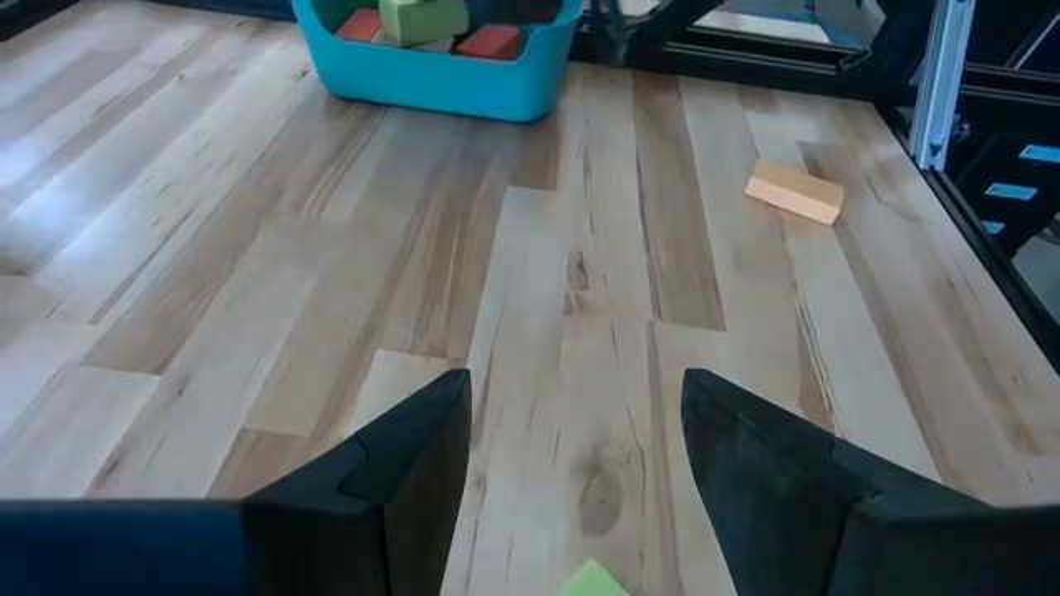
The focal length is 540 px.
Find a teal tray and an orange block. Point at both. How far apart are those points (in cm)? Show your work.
Teal tray: pixel (499, 90), depth ≈ 36.3 cm
Orange block: pixel (785, 187), depth ≈ 35.9 cm
Gap in the image plane ≈ 20.4 cm
Depth gap = 36.3 − 35.9 = 0.4 cm
Distance = √(gap in the image plane² + depth gap²) = √(20.4² + 0.4²) = 20.4 cm
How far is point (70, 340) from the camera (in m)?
0.245
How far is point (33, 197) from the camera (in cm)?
30.3
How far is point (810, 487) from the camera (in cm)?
6.6
